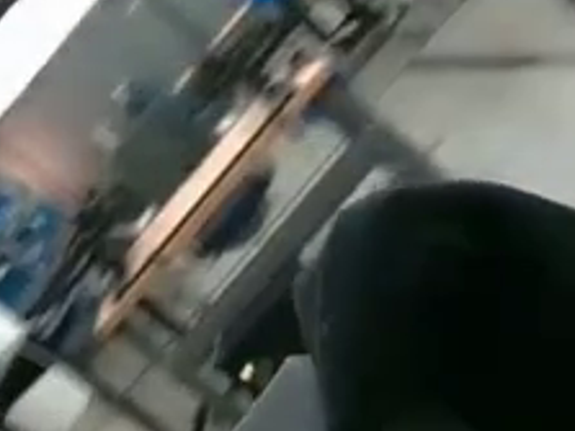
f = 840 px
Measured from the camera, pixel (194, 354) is 3.2 m away.
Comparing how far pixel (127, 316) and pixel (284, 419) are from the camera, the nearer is pixel (284, 419).
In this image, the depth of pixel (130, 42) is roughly 4.3 m.
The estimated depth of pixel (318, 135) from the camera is 3.3 m.
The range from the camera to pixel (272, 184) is 3.3 m.
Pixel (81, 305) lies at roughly 3.5 m from the camera.
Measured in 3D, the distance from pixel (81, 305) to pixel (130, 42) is 1.5 m.
